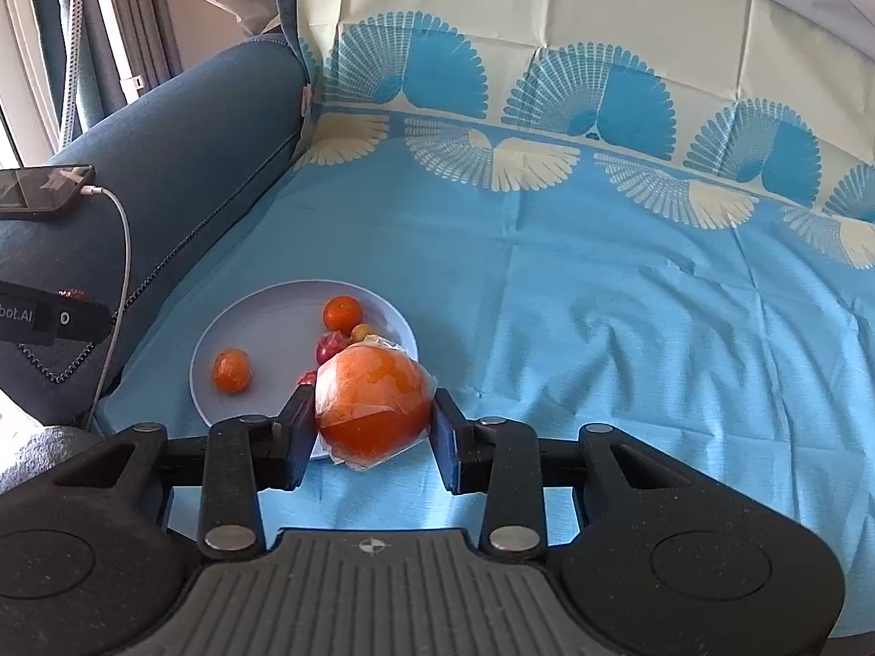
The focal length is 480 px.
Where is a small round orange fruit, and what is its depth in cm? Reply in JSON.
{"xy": [233, 372], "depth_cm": 39.7}
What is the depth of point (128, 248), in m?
0.391
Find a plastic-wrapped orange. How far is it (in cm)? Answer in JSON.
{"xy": [372, 393], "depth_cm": 12.6}
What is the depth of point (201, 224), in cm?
54.8
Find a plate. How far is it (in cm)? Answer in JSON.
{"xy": [275, 322], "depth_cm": 46.1}
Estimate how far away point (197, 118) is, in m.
0.551
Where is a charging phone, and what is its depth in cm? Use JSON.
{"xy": [11, 192], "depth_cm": 38.2}
